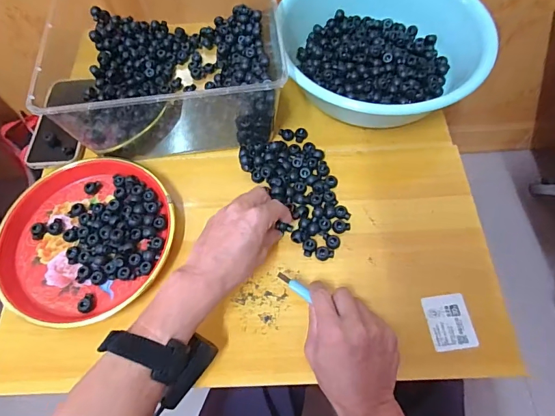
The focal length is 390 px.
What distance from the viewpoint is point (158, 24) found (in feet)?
2.037

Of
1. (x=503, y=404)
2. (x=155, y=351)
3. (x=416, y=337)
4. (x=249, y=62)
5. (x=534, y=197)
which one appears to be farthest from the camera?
(x=534, y=197)

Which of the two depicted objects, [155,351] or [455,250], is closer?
[155,351]

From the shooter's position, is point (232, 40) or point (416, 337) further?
point (232, 40)

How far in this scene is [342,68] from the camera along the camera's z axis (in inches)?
22.30

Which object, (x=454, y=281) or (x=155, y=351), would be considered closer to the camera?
(x=155, y=351)

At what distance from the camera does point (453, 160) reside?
533 mm

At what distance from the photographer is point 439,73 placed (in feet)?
1.849

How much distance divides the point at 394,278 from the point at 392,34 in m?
0.375

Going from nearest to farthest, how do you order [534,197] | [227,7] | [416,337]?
[416,337] → [227,7] → [534,197]

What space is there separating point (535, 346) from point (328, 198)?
698mm

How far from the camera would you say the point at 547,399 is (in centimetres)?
82.6

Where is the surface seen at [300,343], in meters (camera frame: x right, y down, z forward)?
(0.025, 0.150, 0.445)

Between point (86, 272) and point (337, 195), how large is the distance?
33.2 centimetres

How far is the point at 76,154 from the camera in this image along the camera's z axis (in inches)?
21.78

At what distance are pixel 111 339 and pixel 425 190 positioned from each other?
40.4 centimetres

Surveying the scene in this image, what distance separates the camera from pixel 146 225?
0.497m

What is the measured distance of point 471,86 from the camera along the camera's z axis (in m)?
0.472

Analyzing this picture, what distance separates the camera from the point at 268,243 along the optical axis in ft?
1.479

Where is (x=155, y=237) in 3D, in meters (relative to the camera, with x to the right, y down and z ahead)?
(-0.154, 0.036, 0.492)

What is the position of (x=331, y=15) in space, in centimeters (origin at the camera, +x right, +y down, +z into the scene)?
(8.5, -30.9, 60.9)

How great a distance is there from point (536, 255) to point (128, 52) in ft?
3.107

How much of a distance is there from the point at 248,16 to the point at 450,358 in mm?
545
